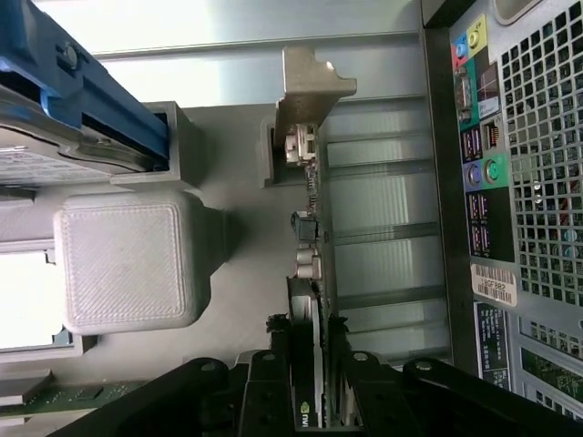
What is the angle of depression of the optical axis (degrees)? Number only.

87

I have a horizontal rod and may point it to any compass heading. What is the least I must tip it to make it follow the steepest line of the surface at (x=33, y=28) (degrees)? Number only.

85

